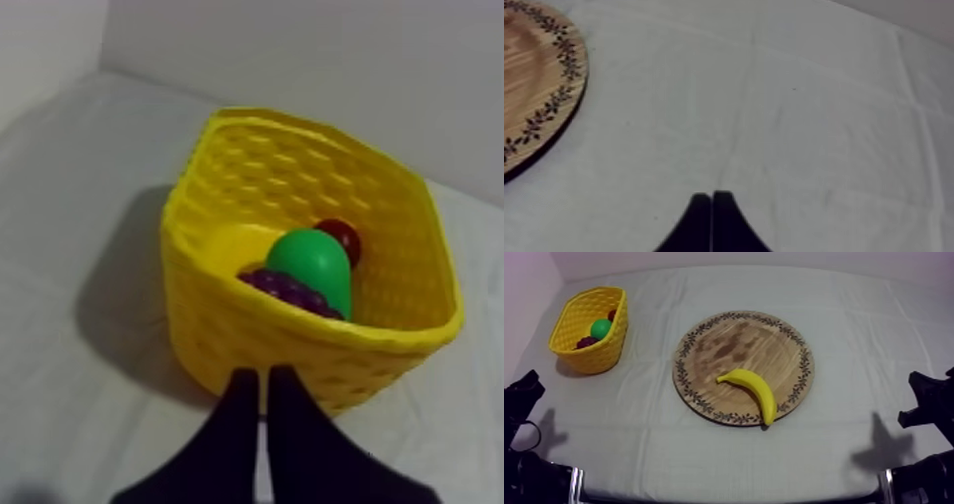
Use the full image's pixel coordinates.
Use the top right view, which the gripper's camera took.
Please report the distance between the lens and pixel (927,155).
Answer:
40.5 cm
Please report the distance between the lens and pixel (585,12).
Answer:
44.0 cm
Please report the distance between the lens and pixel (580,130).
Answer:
32.3 cm
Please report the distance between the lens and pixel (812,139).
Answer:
38.1 cm
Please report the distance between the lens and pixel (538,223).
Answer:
25.4 cm
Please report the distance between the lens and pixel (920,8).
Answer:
59.0 cm
